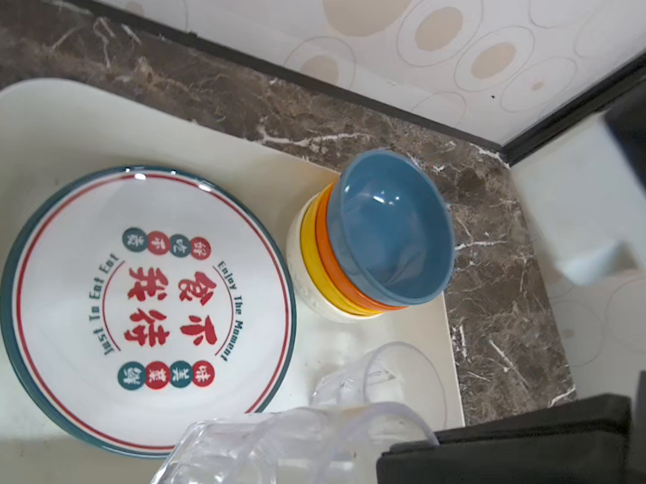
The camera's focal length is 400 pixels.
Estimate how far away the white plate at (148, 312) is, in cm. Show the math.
Real span: about 19.9 cm
Edge pixels: (14, 370), (276, 244)
Span in pixels = sqrt((276 - 14)^2 + (370 - 244)^2) = 291 px
Distance = focal length * real span / span in pixels = 400 * 19.9 / 291 = 27.4 cm
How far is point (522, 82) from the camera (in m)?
0.60
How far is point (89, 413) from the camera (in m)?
0.24
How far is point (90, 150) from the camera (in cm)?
29.0
